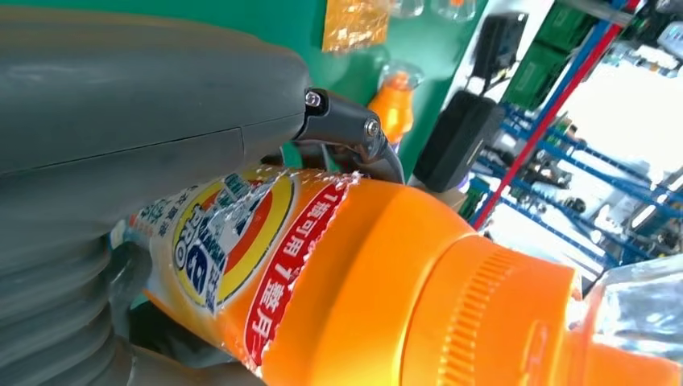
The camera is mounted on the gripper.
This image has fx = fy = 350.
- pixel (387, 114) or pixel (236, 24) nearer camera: pixel (236, 24)
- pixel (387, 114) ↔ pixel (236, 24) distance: 26.7 cm
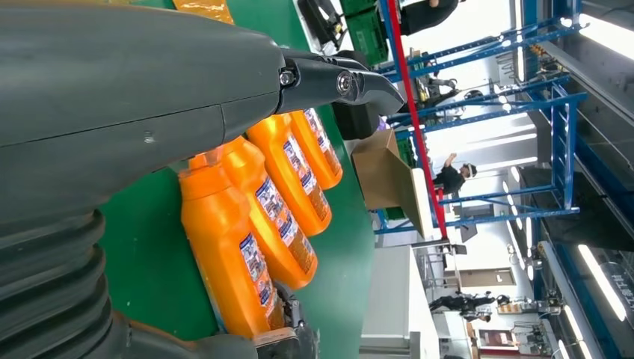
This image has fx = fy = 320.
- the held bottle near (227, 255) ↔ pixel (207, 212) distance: 5.3 cm
